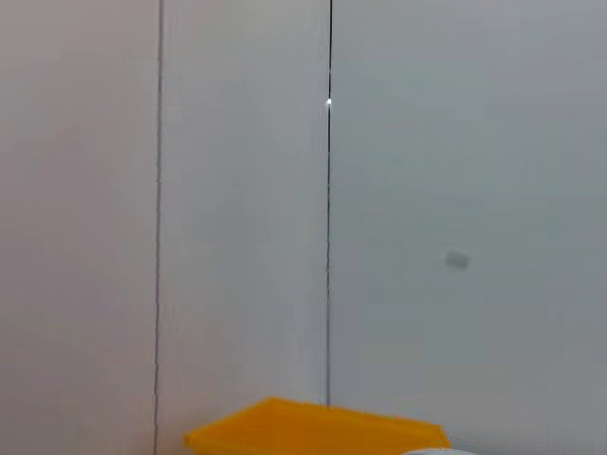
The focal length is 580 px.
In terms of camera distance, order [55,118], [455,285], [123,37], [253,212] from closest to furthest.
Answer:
[55,118] → [123,37] → [253,212] → [455,285]

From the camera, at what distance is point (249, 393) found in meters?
0.695

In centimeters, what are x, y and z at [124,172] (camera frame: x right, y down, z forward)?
(-14.9, -4.9, 50.1)

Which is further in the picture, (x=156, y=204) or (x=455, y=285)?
(x=455, y=285)

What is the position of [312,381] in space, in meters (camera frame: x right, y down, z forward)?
(0.022, 0.226, 0.860)

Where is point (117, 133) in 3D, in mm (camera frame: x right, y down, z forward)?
(-153, -82, 493)

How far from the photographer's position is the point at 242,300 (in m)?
0.673

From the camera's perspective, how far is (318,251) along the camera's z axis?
0.868 metres

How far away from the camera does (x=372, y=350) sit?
34.40 inches

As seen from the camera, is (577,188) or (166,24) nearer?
(166,24)

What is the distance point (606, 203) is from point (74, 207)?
64.4cm

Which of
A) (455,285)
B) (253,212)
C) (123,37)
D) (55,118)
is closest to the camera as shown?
(55,118)

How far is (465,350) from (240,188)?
1.321ft

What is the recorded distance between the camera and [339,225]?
2.931ft

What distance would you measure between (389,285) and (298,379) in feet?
0.632

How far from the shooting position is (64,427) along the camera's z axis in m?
0.455

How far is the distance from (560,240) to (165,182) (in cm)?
52.6

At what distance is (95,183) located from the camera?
18.66 inches

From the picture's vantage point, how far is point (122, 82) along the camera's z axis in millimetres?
496

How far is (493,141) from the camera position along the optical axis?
803 mm

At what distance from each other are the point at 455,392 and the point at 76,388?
0.546 m

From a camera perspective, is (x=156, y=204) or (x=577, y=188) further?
(x=577, y=188)

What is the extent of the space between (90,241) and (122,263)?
41 millimetres
